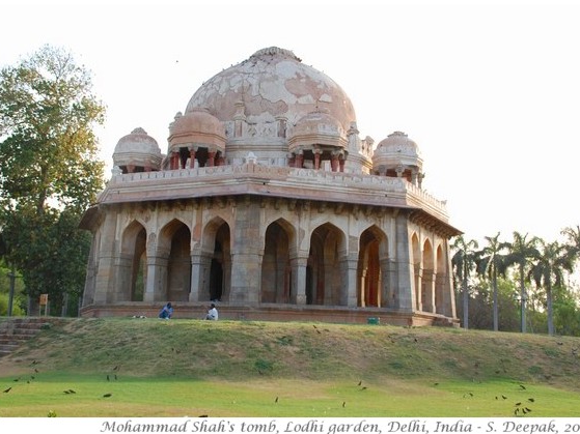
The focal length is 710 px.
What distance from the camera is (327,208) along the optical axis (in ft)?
87.7

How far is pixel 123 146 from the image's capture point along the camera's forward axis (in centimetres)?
3134

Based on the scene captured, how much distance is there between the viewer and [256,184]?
25.7 m

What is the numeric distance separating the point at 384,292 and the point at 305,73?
12.5 metres

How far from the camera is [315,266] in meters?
29.8

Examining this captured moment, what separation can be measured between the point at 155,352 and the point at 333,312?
9766 millimetres

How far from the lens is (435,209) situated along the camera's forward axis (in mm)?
29915

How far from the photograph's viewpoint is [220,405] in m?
11.6

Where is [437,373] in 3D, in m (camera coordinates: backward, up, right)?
(-16.78, -3.68, 3.46)

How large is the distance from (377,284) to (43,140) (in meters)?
16.6

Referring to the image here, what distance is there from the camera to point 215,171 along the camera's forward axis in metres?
26.5

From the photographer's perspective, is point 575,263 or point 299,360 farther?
point 575,263

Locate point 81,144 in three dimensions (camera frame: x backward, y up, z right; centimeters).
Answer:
(-3427, 350, -1005)

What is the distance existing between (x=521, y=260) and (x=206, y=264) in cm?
2233

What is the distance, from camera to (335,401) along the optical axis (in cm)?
1276

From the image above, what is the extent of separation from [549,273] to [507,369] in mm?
23795

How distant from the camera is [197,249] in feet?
86.5

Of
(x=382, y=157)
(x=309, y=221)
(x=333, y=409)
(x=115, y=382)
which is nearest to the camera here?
(x=333, y=409)

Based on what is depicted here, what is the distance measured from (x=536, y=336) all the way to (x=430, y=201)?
376 inches

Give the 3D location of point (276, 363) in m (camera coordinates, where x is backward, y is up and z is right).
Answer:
(-16.19, -3.32, -0.31)

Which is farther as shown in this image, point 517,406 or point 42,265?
point 42,265

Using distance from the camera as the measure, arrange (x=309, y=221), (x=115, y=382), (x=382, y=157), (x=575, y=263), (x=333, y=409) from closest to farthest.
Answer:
(x=333, y=409) → (x=115, y=382) → (x=309, y=221) → (x=382, y=157) → (x=575, y=263)

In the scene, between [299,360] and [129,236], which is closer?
[299,360]
